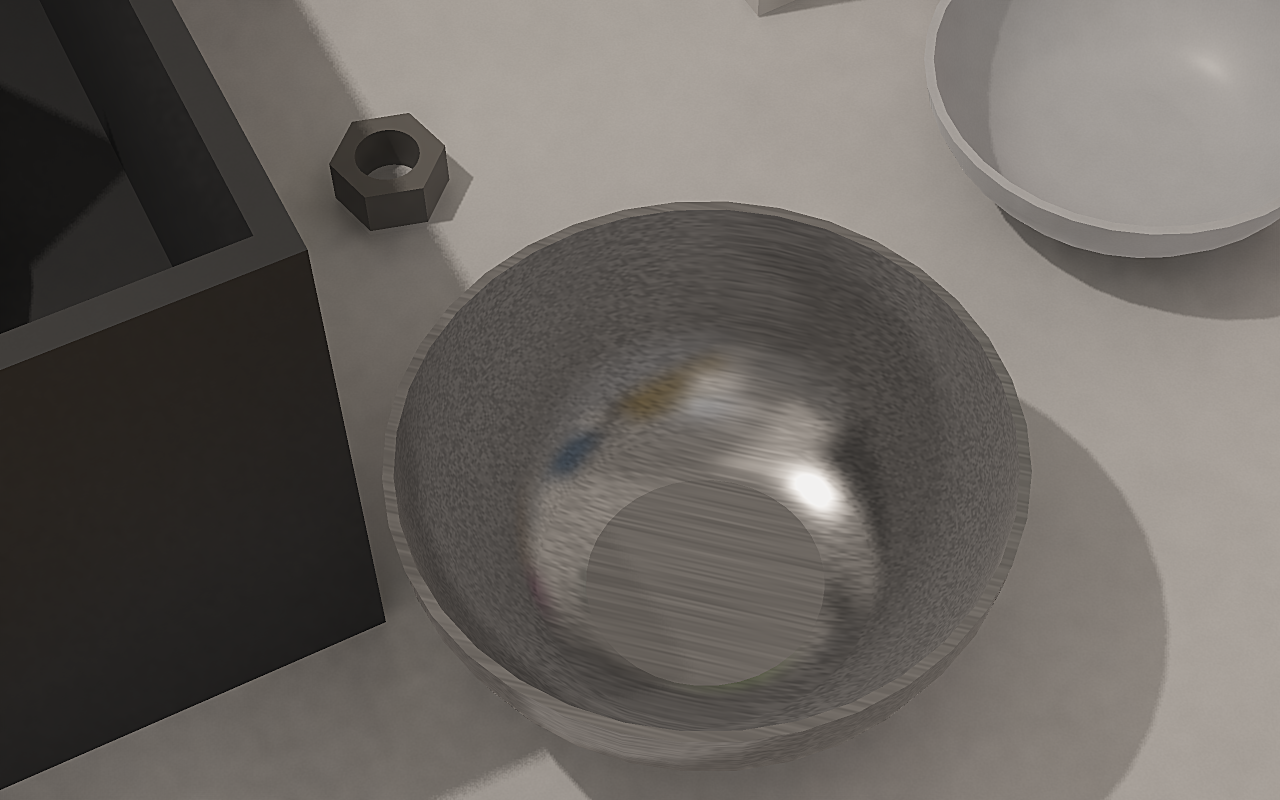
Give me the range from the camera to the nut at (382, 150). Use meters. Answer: Its depth is about 0.782 metres.
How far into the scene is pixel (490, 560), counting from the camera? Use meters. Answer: The depth is 0.680 metres.
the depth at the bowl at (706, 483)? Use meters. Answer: Approximately 0.711 metres.
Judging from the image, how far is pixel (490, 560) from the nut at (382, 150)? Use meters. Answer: About 0.167 metres, straight-line.
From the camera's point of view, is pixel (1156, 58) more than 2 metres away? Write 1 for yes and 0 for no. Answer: 0
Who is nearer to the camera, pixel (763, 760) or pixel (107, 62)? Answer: Pixel (763, 760), it seems.
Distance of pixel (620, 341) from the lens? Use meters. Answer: Approximately 0.708 metres.
